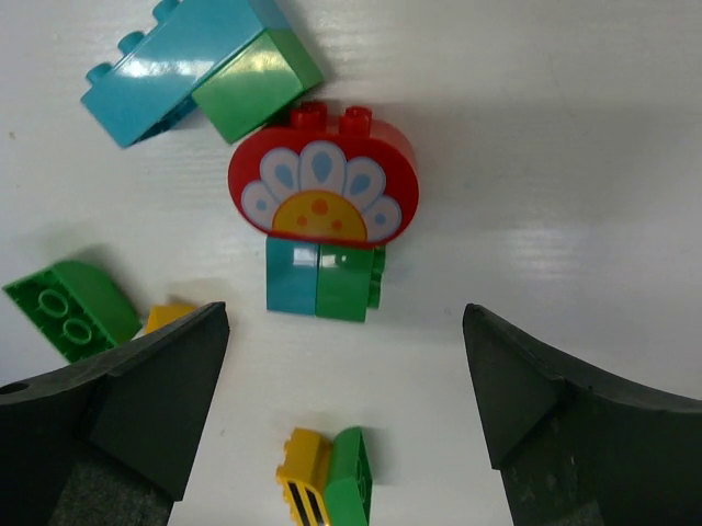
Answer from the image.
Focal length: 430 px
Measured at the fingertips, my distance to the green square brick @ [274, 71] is 8.1 cm.
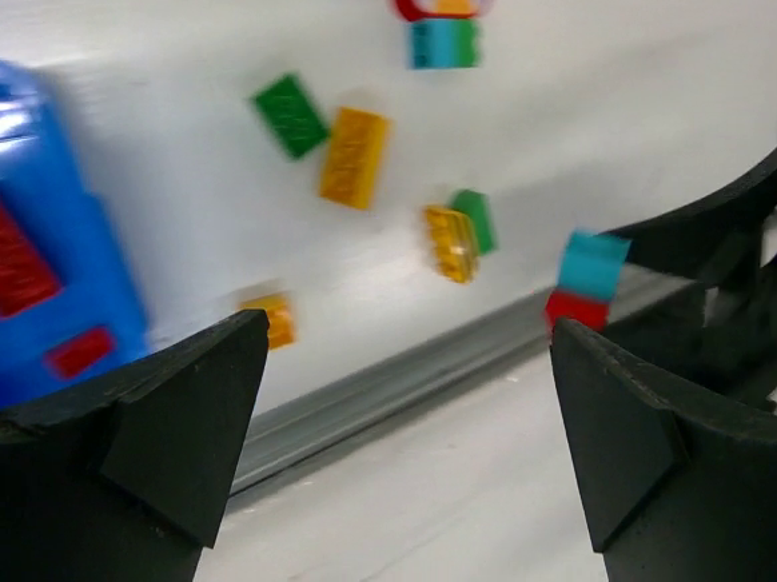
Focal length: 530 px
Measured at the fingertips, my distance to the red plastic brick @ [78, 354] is 25.7 cm.
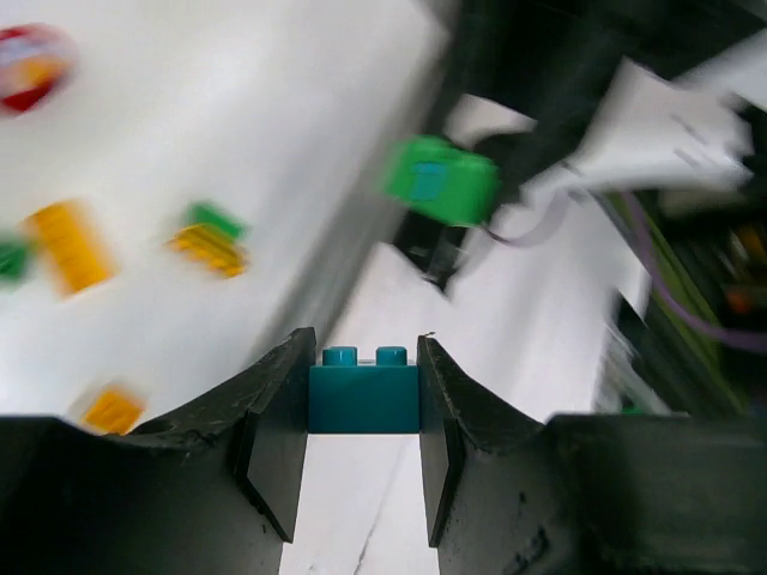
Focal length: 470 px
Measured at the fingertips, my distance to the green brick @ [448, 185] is 6.1 cm.
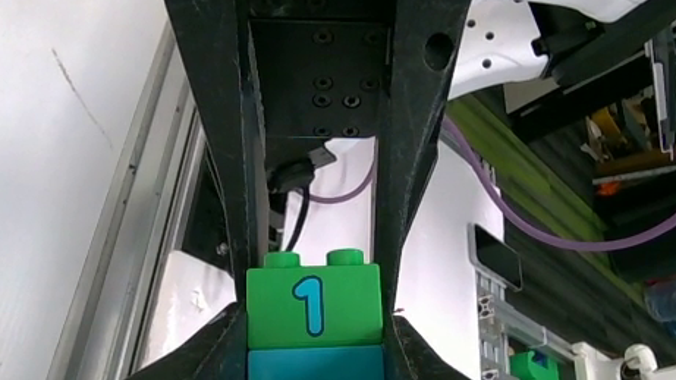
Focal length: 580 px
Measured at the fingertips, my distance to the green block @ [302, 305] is 1.4 cm.
